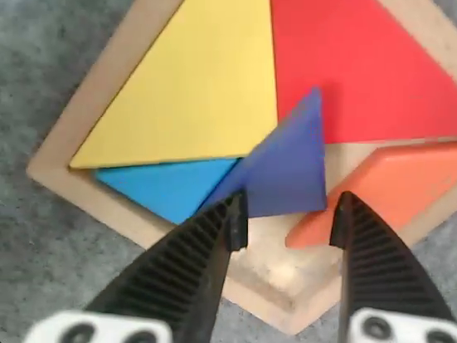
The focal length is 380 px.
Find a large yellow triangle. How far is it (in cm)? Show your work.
Position in the image: (202, 85)
Endpoints: (152, 45), (271, 130)
Size in pixels = sqrt((271 - 152)**2 + (130 - 45)**2) = 146 px
True size ~ 4.7 cm
Distance from the camera = focal length * true size / size in pixels = 380 * 4.7 / 146 = 12.2 cm
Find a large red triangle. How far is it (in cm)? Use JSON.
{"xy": [365, 61], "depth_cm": 11.9}
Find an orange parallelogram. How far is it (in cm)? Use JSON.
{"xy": [390, 186], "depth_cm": 13.8}
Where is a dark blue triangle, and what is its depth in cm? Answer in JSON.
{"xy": [286, 169], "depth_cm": 12.9}
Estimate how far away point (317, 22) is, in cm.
11.5
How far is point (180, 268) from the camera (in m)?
0.091
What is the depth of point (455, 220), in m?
0.153
